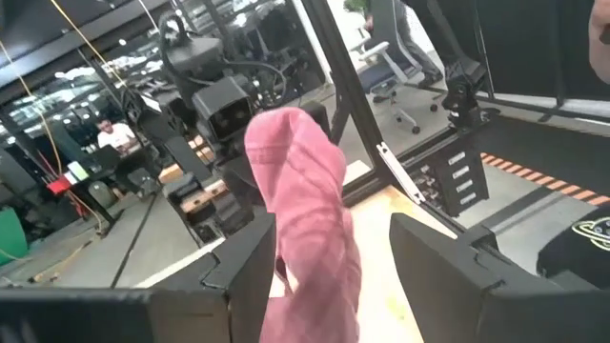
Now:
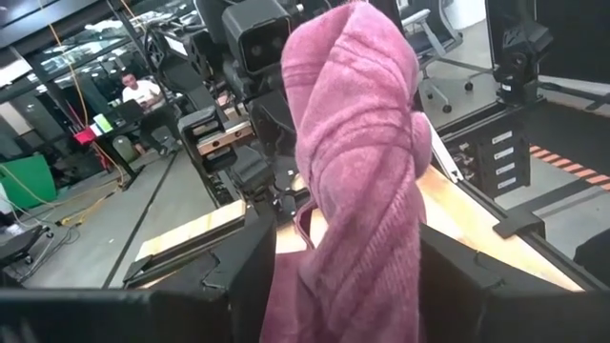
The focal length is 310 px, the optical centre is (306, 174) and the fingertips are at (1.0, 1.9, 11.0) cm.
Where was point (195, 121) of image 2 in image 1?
[178, 187]
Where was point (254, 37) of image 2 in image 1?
[220, 114]
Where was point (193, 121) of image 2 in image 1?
[177, 187]
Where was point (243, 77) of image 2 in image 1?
[215, 143]
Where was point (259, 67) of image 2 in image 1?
[227, 134]
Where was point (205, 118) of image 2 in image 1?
[186, 184]
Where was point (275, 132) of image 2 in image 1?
[245, 187]
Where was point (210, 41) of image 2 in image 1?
[183, 106]
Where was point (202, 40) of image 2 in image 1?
[177, 106]
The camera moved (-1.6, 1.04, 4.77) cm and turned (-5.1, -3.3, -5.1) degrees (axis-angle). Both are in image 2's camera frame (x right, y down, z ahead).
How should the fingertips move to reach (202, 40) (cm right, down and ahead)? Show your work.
In image 1: (177, 106)
Lens distortion: small
With the camera's turn undone = (177, 106) rotated by (5.1, 3.3, 5.1) degrees = (202, 68)
Disparity in y = 68 − 40 = 28 px
Pixels from centre = 68 − 174 = -106 px
Depth = (focal length × move down − pixels from centre × move ahead) ÷ disparity = (310 × 1.04 − (-106) × 4.77) ÷ 28 = (322.4 − (-505.62)) ÷ 28 = 828.02 ÷ 28 = 29.6 cm
Right of the camera ≈ -10.1 cm
Down from the camera ≈ -12.9 cm
From the fingertips = (right, down, depth) − fingertips = (-10.1, -12.9, 29.6) − (1.0, 1.9, 11.0) = (-11.1, -14.8, 18.6) cm
Is that point where the fingertips would close? no
